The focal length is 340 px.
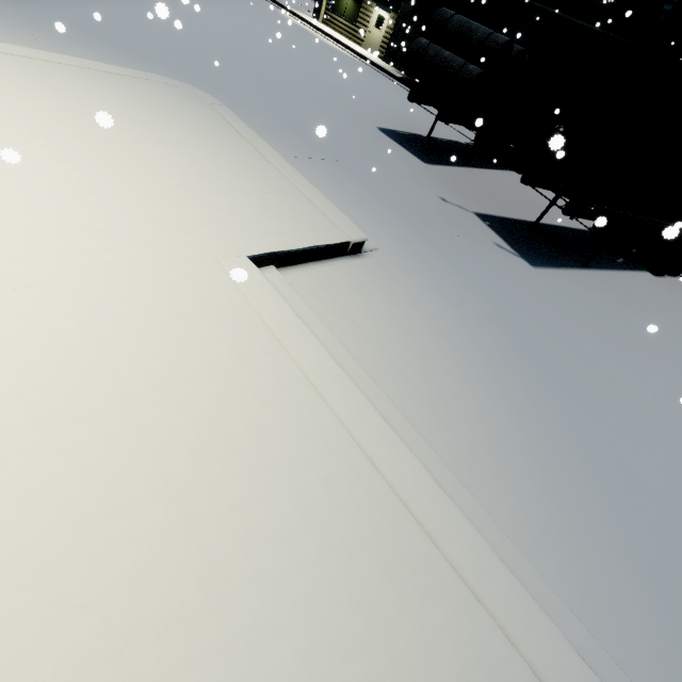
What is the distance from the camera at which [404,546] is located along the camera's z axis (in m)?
2.28

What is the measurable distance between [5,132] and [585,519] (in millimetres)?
7223

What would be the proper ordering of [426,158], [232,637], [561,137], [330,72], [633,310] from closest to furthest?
[232,637]
[561,137]
[633,310]
[426,158]
[330,72]

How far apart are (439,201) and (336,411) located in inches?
280

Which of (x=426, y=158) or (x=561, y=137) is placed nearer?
(x=561, y=137)

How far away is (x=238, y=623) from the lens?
173cm

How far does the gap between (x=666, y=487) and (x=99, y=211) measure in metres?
7.00

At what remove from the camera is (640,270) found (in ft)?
34.9

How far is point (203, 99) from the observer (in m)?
6.44

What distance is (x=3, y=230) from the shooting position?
112 inches

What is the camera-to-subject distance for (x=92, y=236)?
3.13 metres

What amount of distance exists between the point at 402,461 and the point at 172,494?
161 cm

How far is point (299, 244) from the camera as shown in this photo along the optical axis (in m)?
4.26

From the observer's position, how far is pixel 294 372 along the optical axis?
114 inches

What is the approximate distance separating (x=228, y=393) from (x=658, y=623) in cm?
402

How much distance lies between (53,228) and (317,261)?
275 centimetres

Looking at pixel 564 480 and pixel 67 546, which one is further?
pixel 564 480

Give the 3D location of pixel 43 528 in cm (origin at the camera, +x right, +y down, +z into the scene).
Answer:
(-150, 94, 172)

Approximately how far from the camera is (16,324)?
2.35 m

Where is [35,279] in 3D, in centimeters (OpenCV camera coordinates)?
(-236, -47, 263)

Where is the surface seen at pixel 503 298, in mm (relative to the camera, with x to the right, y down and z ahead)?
(2804, -726, 5883)

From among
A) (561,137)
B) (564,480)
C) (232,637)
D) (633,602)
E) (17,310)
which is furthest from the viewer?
(561,137)

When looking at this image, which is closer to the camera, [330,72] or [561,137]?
[561,137]
